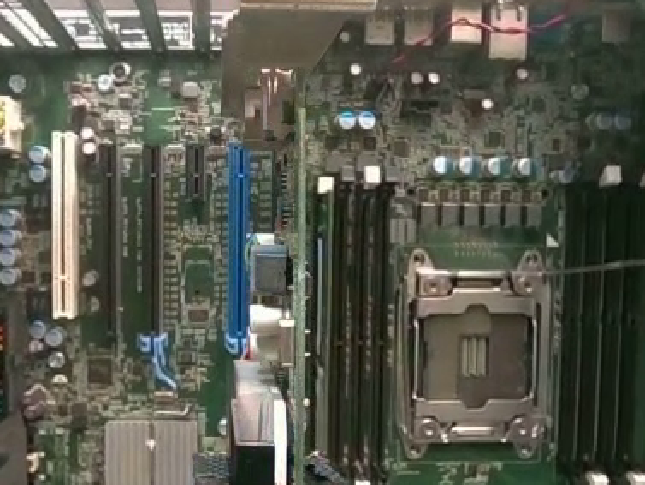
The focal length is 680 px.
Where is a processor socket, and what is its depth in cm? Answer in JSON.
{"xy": [478, 357], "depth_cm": 32.9}
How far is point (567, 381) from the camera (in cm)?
33.0
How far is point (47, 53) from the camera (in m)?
0.32
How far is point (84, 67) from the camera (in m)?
0.32
